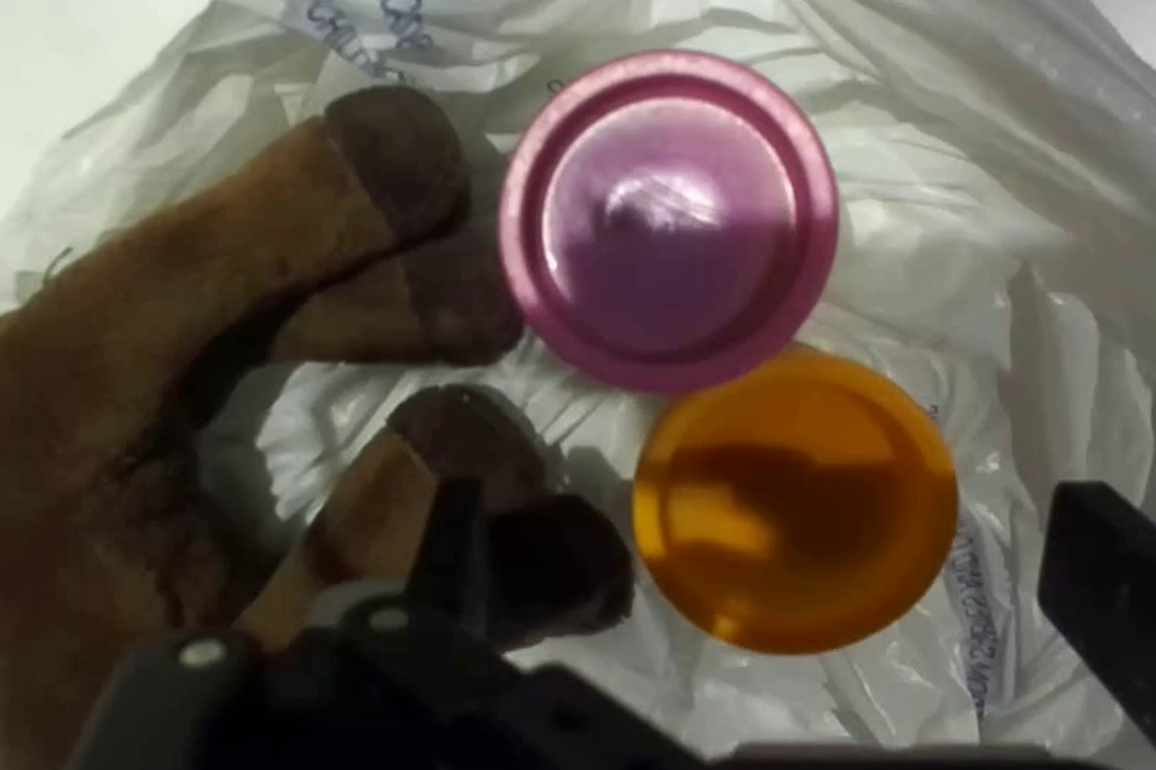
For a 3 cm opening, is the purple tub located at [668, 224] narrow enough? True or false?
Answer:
false
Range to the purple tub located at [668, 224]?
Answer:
16.1 cm
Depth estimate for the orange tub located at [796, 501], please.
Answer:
17.5 cm
